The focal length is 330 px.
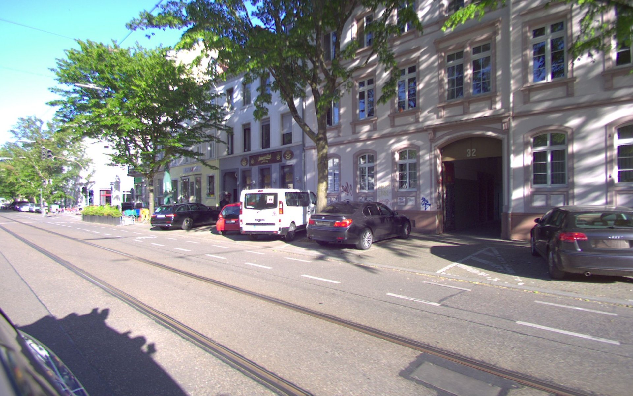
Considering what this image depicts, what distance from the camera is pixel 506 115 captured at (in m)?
11.9

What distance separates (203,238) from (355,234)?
27.1 feet

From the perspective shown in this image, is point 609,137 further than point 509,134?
No

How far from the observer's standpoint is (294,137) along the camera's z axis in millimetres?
19838

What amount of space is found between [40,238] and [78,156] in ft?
124

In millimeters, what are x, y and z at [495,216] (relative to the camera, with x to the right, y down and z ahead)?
(11431, 1201, 20469)

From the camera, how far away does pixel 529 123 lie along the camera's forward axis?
11.6 meters

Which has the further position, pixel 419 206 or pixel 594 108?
pixel 419 206

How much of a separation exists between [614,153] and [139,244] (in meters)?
16.6

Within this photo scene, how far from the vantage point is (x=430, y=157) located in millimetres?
14068

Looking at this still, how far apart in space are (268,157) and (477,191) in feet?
41.2

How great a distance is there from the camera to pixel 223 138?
25371 mm

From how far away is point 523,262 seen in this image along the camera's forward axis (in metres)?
8.23

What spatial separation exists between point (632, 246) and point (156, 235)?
58.5 ft

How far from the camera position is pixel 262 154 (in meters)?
21.8

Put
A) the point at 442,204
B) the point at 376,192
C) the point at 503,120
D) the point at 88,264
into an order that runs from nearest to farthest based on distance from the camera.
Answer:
the point at 88,264 → the point at 503,120 → the point at 442,204 → the point at 376,192

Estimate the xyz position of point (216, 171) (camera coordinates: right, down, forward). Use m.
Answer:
(-6.30, -1.64, 21.76)

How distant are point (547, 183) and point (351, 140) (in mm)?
8520

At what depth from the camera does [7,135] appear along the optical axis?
44.7 meters

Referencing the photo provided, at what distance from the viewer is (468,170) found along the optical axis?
16.9 metres

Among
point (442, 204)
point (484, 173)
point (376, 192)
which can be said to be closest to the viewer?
point (442, 204)

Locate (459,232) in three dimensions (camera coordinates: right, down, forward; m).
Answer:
(6.68, 1.54, 14.87)

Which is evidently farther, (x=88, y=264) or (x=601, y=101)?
(x=601, y=101)
